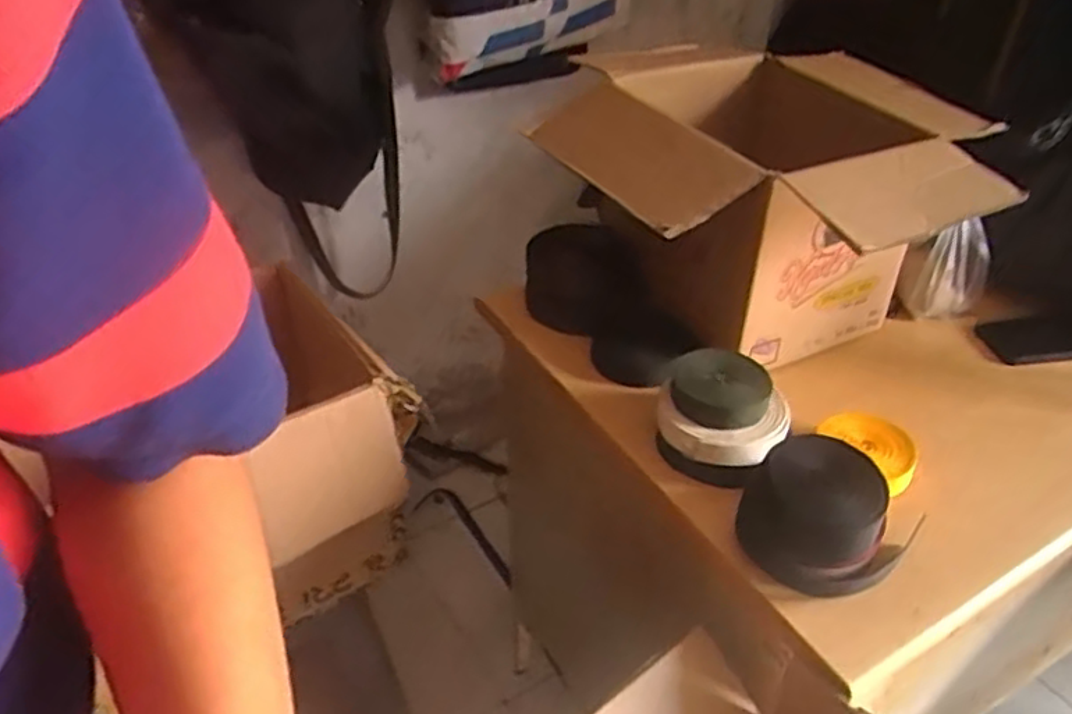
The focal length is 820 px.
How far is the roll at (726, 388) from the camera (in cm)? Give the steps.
Edge pixels: (665, 387), (774, 387)
Real span ≈ 10.0 cm
Apparent span = 774 - 665 = 109 px
Depth = focal length × real span / apparent span = 820 × 10.0 / 109 = 75.2 cm
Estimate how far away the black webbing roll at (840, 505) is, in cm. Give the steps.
Edge pixels: (756, 467), (891, 571)
Real span ≈ 13.9 cm
Apparent span = √((891 - 756)² + (571 - 467)²) = 170 px
Depth = focal length × real span / apparent span = 820 × 13.9 / 170 = 67.0 cm
